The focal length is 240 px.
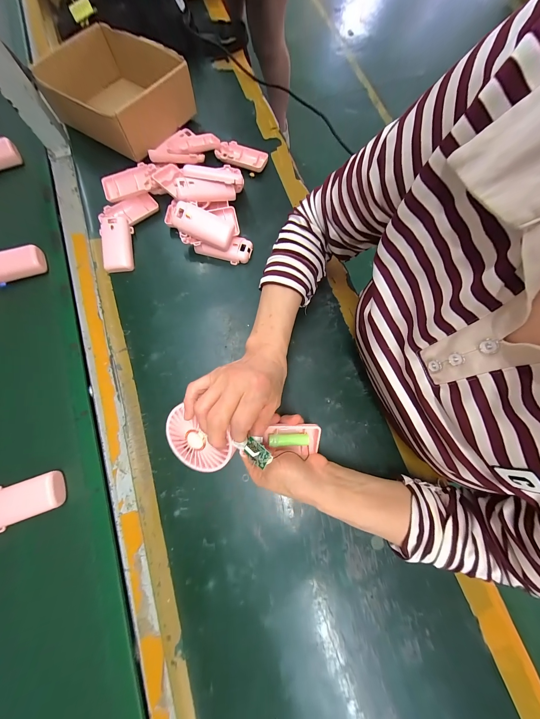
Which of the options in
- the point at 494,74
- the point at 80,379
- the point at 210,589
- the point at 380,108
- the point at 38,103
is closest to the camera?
the point at 494,74

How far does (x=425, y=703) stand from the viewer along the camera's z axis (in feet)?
0.899

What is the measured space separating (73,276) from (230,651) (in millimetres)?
558

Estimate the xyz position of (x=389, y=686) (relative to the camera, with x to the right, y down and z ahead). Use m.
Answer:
(0.135, 0.372, 0.274)

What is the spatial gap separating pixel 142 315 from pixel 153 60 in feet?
1.661

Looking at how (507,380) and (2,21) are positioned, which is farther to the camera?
(2,21)

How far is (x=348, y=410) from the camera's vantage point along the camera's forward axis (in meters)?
0.354

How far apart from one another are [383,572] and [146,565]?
0.974 ft

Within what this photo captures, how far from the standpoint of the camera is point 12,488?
11.87 inches

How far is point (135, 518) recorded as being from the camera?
0.307 metres

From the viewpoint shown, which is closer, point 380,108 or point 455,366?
point 455,366

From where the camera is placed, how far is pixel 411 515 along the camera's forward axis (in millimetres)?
259

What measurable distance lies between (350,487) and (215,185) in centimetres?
47.5

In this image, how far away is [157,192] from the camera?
1.397 feet

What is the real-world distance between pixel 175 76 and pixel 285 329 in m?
0.496

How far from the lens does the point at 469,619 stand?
30.0 cm

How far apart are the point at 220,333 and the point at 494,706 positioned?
57.1cm

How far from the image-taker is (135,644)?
0.287 m

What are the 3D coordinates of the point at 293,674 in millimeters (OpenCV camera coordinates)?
(27, 362, 277)

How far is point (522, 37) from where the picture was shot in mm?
137

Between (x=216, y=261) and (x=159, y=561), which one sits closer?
(x=159, y=561)

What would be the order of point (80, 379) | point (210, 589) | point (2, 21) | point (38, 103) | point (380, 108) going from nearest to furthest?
point (210, 589) < point (80, 379) < point (38, 103) < point (2, 21) < point (380, 108)

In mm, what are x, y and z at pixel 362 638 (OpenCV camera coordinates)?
(111, 334, 288)
